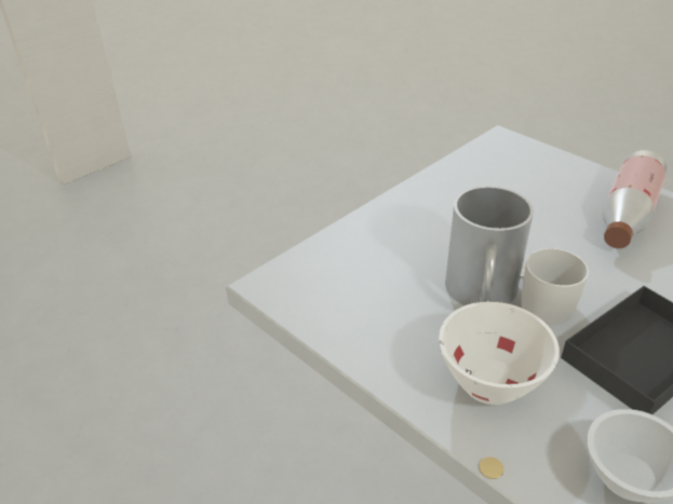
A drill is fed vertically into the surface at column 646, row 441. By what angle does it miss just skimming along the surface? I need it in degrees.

29 degrees

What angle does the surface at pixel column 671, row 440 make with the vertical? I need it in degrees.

20 degrees

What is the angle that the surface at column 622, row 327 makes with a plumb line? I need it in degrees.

90 degrees

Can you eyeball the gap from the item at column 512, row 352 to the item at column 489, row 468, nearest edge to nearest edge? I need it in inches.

2.0 inches

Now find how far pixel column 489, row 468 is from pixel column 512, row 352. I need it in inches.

5.1 inches

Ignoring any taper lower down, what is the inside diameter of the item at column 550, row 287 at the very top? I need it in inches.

2.3 inches

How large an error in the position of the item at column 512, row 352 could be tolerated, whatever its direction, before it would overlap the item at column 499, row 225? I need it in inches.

0.4 inches

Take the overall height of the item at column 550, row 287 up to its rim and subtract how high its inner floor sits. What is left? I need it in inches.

2.1 inches

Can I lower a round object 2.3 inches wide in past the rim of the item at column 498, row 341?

yes

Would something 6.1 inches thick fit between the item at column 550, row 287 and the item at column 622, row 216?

no

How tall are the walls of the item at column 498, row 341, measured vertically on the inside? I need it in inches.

2.1 inches

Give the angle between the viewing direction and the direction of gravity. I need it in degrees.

52 degrees

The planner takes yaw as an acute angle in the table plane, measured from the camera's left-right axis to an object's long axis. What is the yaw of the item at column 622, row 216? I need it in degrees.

60 degrees

